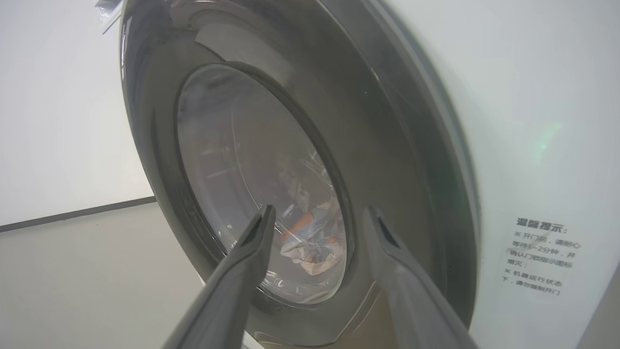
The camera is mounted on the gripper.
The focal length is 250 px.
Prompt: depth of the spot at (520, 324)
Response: Approximately 132 mm.

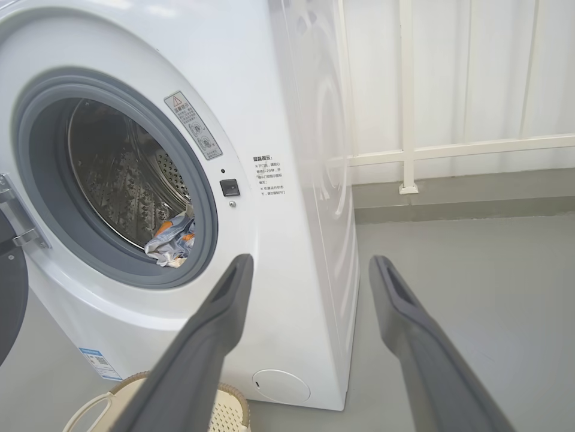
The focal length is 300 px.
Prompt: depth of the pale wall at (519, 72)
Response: Approximately 932 mm.

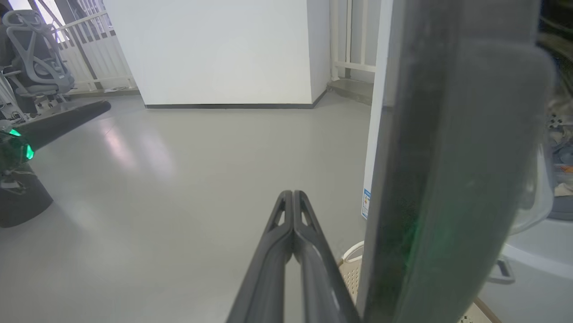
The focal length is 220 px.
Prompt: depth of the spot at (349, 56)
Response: Approximately 1712 mm.

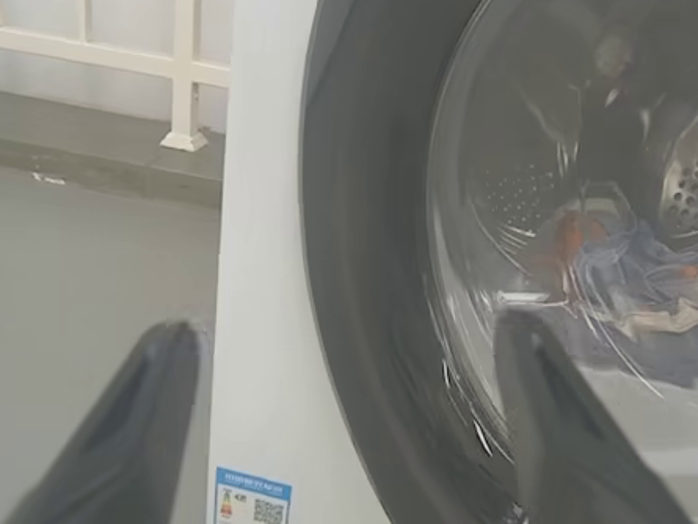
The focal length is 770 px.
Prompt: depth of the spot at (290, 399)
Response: Approximately 587 mm.

